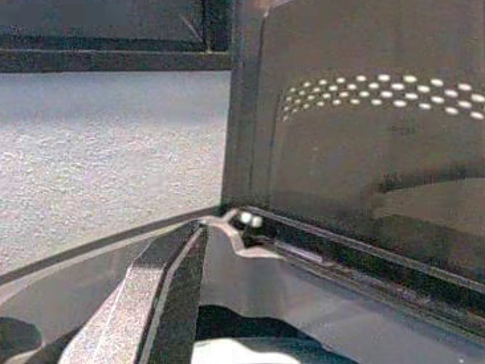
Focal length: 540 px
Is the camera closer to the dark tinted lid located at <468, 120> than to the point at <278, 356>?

yes

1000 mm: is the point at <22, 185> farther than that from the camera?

no

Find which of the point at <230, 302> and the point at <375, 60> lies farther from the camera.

the point at <230, 302>

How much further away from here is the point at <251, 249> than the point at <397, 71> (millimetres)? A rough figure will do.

roughly 127 mm

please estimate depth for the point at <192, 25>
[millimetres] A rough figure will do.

roughly 702 mm

